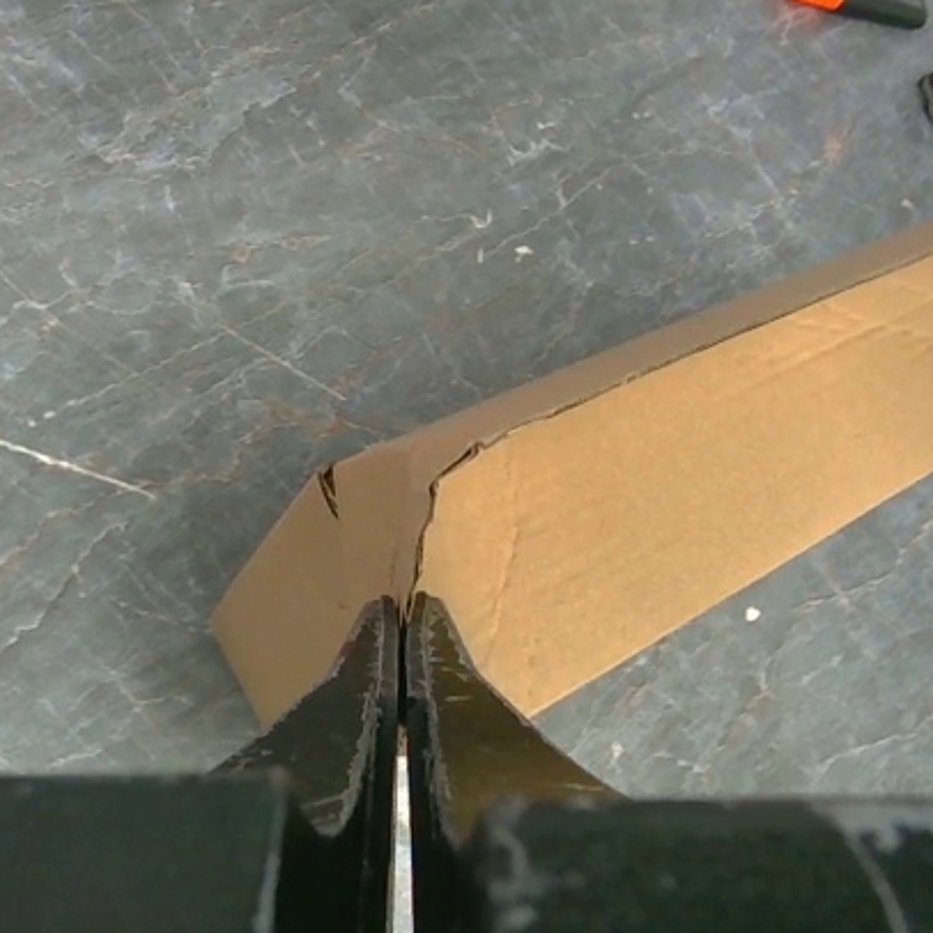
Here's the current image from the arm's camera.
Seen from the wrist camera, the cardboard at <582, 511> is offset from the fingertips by four centimetres right.
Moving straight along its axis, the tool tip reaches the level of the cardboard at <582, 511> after four centimetres.
